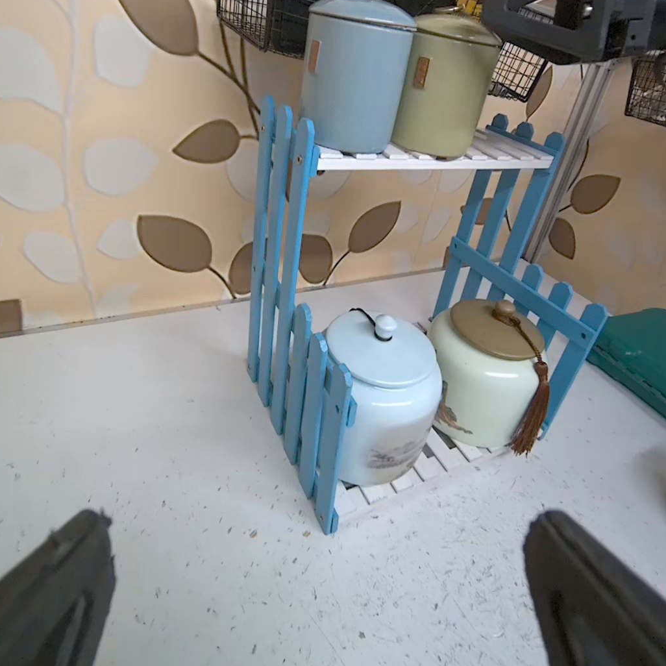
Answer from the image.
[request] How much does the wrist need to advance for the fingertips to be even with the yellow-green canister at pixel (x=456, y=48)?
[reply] 30.6 centimetres ahead.
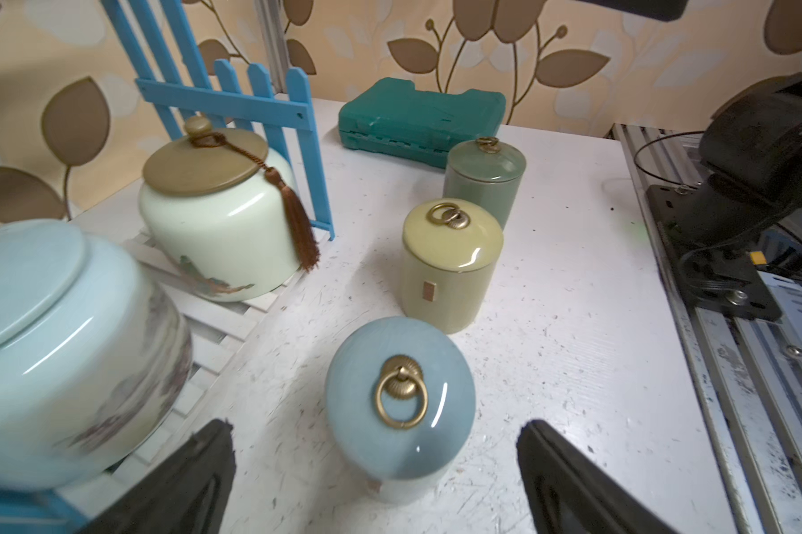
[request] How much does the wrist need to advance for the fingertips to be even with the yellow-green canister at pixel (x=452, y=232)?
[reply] 14.8 centimetres ahead.
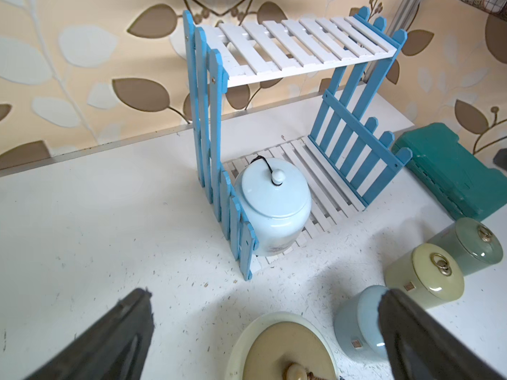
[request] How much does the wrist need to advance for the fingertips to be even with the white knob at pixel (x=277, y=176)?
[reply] 22.2 centimetres ahead.
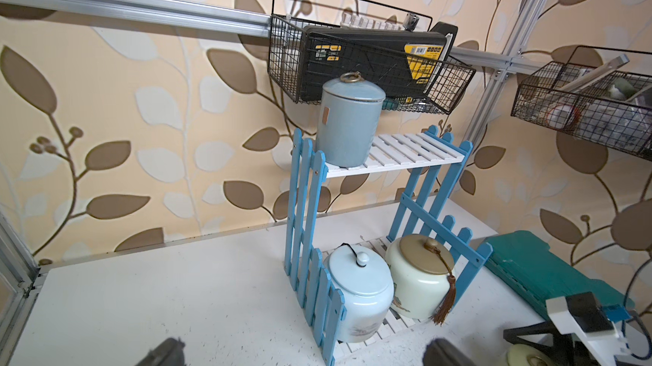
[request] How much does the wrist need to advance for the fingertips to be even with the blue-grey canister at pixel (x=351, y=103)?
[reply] 24.8 centimetres ahead.
